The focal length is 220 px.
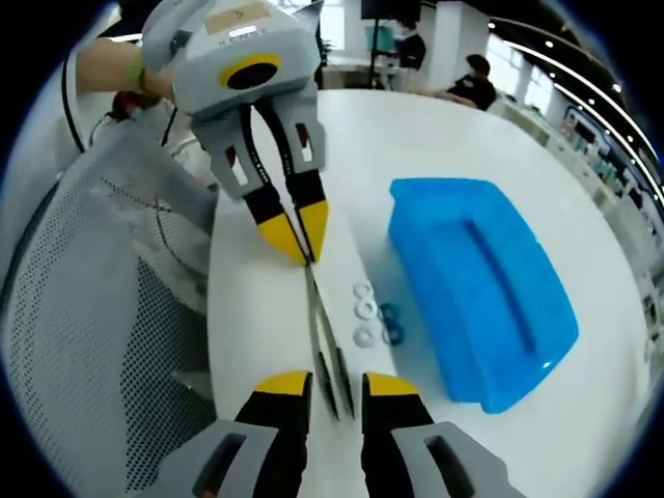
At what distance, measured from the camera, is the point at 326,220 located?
15.5 cm

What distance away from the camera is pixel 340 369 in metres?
0.133

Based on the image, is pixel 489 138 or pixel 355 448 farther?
pixel 489 138

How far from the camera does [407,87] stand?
1.518 metres

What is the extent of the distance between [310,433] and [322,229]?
0.142m

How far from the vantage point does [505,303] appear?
0.502 ft

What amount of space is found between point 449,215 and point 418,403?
18.0 cm

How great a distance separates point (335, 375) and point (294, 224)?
13.4 centimetres

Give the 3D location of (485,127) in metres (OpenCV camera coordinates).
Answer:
(0.463, -0.426, 0.457)

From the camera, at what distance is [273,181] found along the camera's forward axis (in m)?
0.237

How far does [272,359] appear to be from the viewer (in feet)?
0.447

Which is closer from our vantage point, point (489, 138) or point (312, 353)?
point (312, 353)

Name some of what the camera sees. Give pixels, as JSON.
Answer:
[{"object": "pale rectangular sticker", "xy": [241, 17]}]

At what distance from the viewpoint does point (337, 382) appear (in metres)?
0.129

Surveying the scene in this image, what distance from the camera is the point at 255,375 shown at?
0.424 feet

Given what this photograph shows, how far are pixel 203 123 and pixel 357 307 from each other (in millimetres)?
161

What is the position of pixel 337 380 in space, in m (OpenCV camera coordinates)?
(0.002, 0.076, 0.130)
